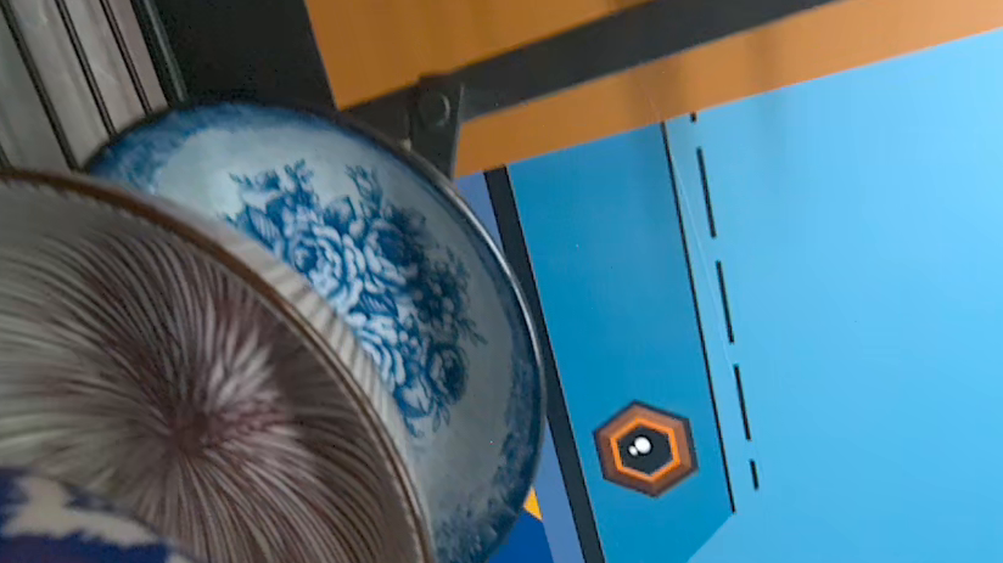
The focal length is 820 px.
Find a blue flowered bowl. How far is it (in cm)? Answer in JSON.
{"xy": [362, 219], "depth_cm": 20.5}
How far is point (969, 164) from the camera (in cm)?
29.4
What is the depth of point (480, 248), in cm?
17.5
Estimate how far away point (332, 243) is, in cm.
21.3
